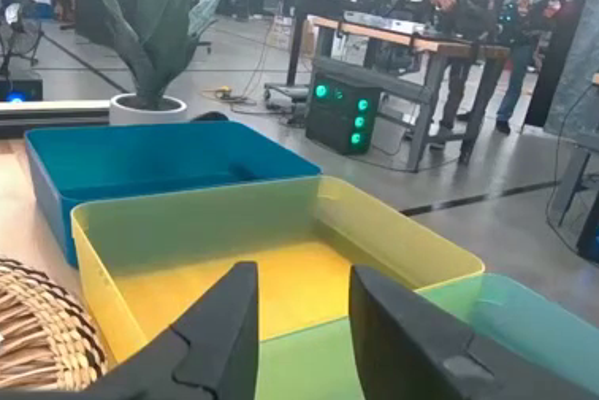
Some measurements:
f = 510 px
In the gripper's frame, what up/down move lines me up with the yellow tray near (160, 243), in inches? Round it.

5 down

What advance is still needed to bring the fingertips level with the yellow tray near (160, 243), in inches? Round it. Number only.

12

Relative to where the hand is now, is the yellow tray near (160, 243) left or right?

left

